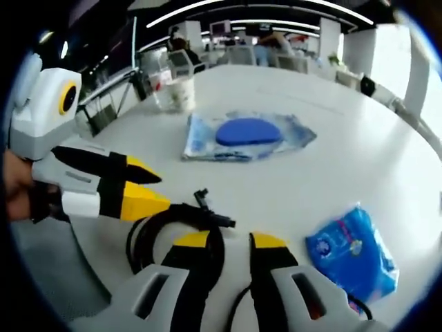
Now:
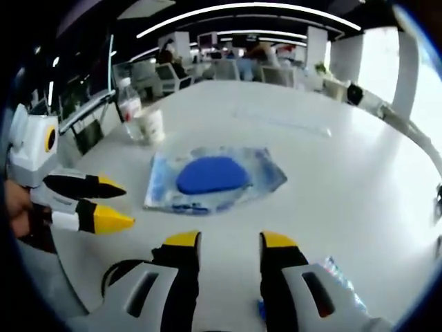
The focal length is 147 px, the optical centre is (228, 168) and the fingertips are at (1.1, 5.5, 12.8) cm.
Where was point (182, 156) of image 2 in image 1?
[218, 117]
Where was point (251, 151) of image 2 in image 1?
[281, 116]
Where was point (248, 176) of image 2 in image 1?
[282, 133]
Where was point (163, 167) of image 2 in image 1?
[200, 125]
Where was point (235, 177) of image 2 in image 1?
[271, 133]
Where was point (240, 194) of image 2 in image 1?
[277, 146]
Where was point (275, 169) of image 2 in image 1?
[305, 129]
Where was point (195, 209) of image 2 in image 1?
[237, 156]
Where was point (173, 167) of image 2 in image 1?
[210, 125]
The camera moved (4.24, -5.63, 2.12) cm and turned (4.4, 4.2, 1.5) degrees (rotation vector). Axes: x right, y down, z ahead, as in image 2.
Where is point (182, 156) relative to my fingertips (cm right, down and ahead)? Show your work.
Same point in image 1: (218, 117)
Lens distortion: small
Without the rotation = (218, 117) rotated by (-4.4, -4.2, -1.5) degrees = (206, 129)
Parallax in y = 129 − 156 = -27 px
Pixels from centre = 129 − 168 = -39 px
Depth = (focal length × move down − pixels from centre × move ahead) ÷ parallax = (147 × (-5.63) − (-39) × 2.12) ÷ (-27) = (-827.61 − (-82.68)) ÷ (-27) = -744.93 ÷ (-27) = 27.6 cm
Right of the camera ≈ -8.9 cm
Down from the camera ≈ -2.3 cm
Offset = (right, down, depth) − fingertips = (-8.9, -2.3, 27.6) − (1.1, 5.5, 12.8) = (-10.0, -7.8, 14.8) cm
Between the fingers? no
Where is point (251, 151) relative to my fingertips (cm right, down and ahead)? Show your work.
Same point in image 1: (281, 116)
Lens distortion: too large to triangulate
Depth ≈ 26.9 cm
Right of the camera = (x − centre x) × depth ÷ focal length = (251 − 228) × 26.9 ÷ 147 = 4.2 cm
Down from the camera = (y − centre y) × depth ÷ focal length = (151 − 168) × 26.9 ÷ 147 = -3.1 cm
Offset = (right, down, depth) − fingertips = (4.2, -3.1, 26.9) − (1.1, 5.5, 12.8) = (3.1, -8.6, 14.1) cm
Between the fingers? no
